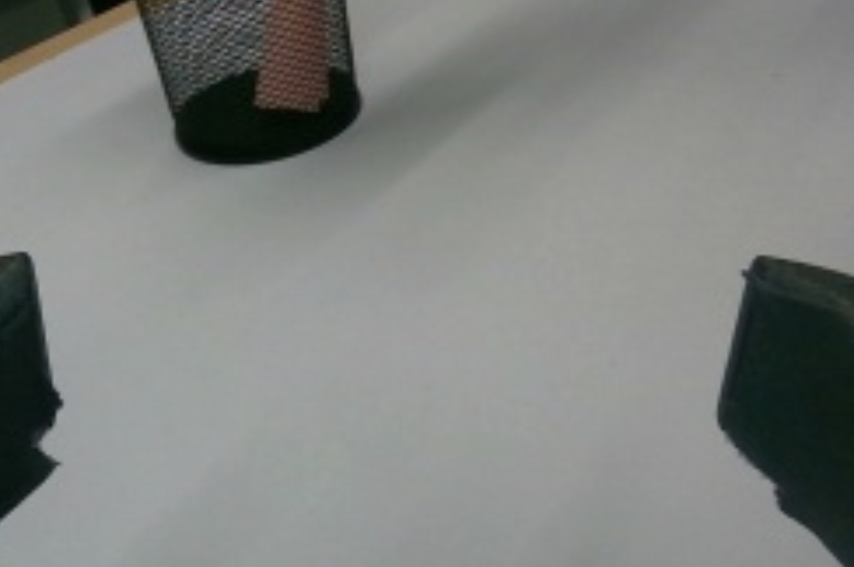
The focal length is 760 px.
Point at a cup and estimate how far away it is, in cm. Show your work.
Location: (204, 19)
Edges: (148, 35), (346, 9)
Apparent size = sqrt((346 - 148)^2 + (35 - 9)^2) = 200 px
Real size ≈ 7.7 cm
Depth = focal length * real size / apparent size = 760 * 7.7 / 200 = 29.3 cm
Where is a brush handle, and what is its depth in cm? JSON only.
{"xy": [295, 5], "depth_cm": 28.0}
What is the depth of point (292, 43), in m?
0.286
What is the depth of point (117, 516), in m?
0.184
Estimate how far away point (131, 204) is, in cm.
30.3
